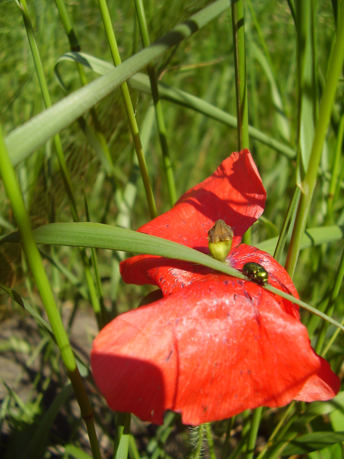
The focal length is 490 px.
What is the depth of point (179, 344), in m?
0.117
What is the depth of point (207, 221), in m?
0.155
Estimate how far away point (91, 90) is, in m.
0.110
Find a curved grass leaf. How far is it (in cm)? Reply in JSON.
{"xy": [173, 98], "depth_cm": 18.7}
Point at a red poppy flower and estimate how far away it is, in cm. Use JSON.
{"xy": [208, 319], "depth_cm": 12.0}
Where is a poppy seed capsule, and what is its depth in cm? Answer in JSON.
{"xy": [220, 240], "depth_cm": 13.2}
